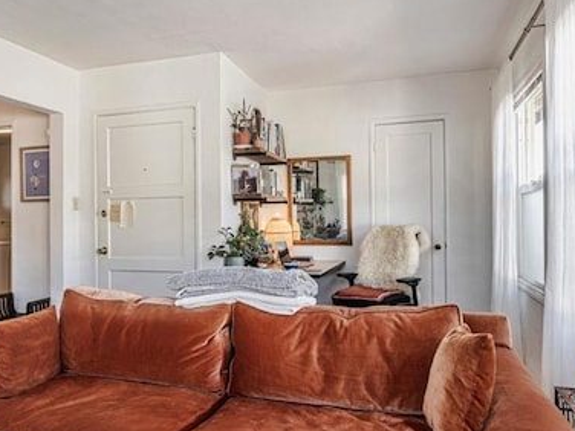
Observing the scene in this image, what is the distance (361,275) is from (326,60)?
1.94 meters

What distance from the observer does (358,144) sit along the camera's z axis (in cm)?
475

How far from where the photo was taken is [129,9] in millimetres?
3014

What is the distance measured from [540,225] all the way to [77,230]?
3.78 m

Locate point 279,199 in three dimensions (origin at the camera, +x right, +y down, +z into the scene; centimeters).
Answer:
(-9, -16, 467)

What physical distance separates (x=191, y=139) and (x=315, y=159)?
1.48 metres

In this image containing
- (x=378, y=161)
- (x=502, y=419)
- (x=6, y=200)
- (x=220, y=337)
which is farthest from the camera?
(x=6, y=200)

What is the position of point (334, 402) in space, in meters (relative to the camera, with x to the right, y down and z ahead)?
(0.18, 0.74, 1.77)

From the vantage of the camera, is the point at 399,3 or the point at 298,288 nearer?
the point at 298,288

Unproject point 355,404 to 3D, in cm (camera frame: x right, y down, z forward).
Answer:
(26, 73, 175)

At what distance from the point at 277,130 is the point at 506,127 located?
2119 millimetres

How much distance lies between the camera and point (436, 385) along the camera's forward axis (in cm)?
149

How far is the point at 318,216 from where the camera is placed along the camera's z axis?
190 inches

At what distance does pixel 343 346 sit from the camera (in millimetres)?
1823

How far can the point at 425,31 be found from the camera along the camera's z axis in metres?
3.48

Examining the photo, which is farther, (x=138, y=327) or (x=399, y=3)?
(x=399, y=3)

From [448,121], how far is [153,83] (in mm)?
2779

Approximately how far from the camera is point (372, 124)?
4716 mm

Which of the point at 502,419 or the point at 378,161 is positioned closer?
the point at 502,419

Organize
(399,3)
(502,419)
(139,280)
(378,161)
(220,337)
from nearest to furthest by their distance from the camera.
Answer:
(502,419) < (220,337) < (399,3) < (139,280) < (378,161)

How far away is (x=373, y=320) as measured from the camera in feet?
6.08

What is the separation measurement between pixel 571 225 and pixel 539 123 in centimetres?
140

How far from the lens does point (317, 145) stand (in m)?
4.87
